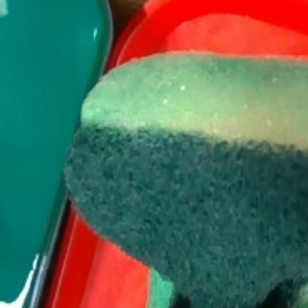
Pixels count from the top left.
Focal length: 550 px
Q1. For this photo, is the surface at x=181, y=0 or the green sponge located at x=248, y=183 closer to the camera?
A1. The green sponge located at x=248, y=183 is closer.

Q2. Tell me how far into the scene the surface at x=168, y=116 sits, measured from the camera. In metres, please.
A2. Its depth is about 0.075 metres.

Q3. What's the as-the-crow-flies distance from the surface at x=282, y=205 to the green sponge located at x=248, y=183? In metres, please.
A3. About 0.006 metres apart.

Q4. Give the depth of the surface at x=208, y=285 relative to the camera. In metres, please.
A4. Maybe 0.078 metres.

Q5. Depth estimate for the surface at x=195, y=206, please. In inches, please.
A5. The camera is 3.0 inches from the surface at x=195, y=206.

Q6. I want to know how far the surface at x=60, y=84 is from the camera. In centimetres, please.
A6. Around 22.7 centimetres.

